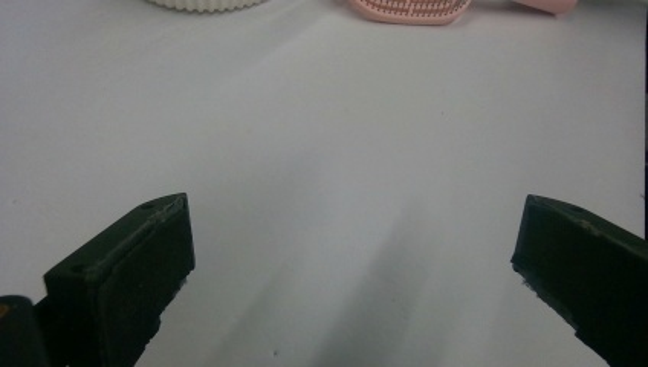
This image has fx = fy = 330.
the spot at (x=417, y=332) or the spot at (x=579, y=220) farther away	spot at (x=417, y=332)
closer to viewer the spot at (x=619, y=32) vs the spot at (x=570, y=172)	spot at (x=570, y=172)
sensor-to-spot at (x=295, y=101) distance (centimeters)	20.0
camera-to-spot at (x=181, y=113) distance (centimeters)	18.3
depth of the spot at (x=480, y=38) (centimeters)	27.3
